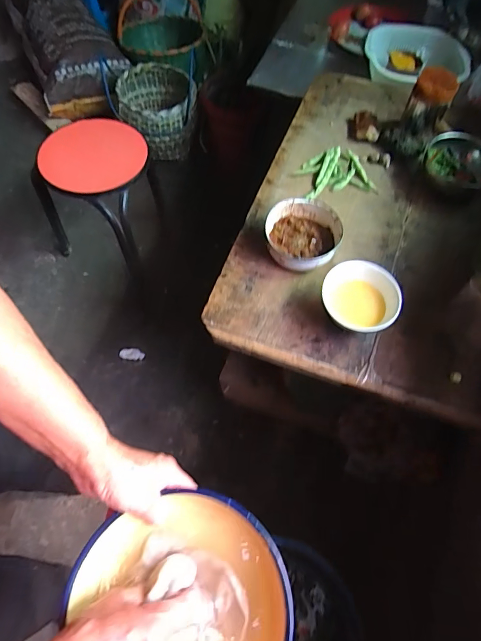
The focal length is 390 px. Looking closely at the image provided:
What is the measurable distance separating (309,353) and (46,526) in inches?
33.94

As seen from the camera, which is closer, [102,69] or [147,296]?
[147,296]

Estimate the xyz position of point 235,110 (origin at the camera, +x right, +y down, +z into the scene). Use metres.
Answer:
(-0.021, -0.869, 1.631)

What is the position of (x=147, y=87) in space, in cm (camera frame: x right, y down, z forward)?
(-38.6, -96.8, 163.5)

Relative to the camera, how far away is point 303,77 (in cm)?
118.3

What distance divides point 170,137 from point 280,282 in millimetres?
1046

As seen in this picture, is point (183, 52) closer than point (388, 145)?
No

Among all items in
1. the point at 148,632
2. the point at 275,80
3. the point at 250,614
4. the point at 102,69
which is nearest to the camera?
the point at 148,632

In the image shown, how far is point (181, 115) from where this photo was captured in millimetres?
1486

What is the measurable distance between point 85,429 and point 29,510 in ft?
3.009

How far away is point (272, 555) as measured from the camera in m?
0.355

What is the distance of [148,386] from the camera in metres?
1.208

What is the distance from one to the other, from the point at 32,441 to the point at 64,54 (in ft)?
5.747

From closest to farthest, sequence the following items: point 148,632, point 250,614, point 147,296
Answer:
point 148,632
point 250,614
point 147,296

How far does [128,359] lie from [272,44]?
1102mm

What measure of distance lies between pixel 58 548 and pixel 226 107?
164.5cm

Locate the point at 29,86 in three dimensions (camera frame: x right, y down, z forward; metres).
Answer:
(-0.949, -1.054, 1.773)

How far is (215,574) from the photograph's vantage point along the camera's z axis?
37.7 centimetres

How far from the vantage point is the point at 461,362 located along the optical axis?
0.662 metres

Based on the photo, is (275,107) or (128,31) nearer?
(275,107)

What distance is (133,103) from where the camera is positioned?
5.510 ft

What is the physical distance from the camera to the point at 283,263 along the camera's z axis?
2.353 feet

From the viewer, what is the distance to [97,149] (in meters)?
1.044
